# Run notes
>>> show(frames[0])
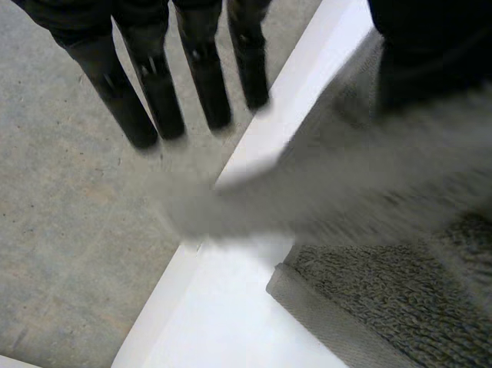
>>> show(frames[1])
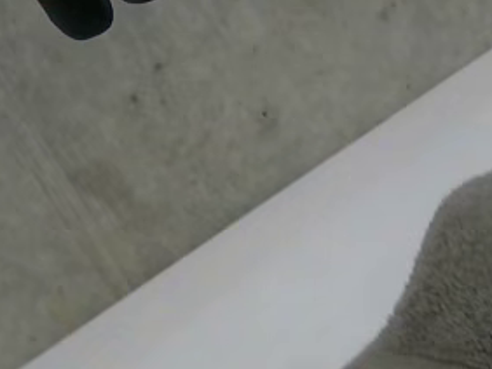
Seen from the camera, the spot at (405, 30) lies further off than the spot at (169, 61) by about 12.6 cm.
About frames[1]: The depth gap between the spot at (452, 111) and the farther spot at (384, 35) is 12.5 cm.
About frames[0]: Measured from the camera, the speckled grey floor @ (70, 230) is 45.1 cm away.
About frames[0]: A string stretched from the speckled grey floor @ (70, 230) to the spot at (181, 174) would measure 18.7 cm.
